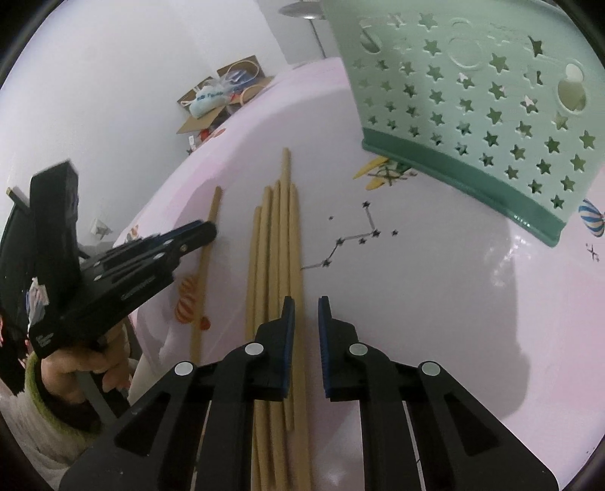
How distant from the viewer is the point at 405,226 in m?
0.14

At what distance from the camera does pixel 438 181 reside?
145 mm

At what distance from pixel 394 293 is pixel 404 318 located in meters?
0.01

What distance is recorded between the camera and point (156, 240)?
17.2 centimetres

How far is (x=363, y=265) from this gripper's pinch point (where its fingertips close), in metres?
0.04

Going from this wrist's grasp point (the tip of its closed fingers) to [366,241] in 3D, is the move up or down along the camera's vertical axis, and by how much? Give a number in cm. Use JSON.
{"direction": "up", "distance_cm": 4.0}

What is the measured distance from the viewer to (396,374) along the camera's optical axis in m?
0.06

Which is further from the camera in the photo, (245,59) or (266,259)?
(245,59)

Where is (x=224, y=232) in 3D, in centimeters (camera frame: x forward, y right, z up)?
(17.8, -6.8, 1.2)

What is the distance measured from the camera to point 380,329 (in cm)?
10.9

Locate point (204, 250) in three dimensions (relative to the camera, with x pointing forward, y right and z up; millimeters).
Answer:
(191, -92, -2)

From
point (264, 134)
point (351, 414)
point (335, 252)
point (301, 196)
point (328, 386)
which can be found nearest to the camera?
point (328, 386)

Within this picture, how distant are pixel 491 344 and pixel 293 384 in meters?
0.10

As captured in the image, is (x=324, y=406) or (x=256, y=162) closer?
(x=324, y=406)

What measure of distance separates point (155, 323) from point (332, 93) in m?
0.34

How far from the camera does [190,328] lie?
6.22 inches

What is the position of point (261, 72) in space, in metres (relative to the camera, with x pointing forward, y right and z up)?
(0.876, -0.229, 0.855)

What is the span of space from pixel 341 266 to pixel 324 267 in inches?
0.66

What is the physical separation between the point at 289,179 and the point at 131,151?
1.27 meters

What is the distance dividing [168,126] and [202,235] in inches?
49.31

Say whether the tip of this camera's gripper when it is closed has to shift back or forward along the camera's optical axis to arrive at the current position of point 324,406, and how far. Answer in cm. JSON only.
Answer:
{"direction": "back", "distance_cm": 2.9}

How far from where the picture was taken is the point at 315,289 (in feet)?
0.44

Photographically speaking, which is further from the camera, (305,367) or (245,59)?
(245,59)

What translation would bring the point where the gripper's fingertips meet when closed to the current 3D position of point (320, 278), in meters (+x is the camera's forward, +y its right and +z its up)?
(0.008, 0.005, 0.019)

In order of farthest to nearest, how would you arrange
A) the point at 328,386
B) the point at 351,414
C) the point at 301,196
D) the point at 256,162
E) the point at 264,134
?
the point at 264,134
the point at 256,162
the point at 301,196
the point at 351,414
the point at 328,386

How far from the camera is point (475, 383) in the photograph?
0.08 m

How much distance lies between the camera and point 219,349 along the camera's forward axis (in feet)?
0.46
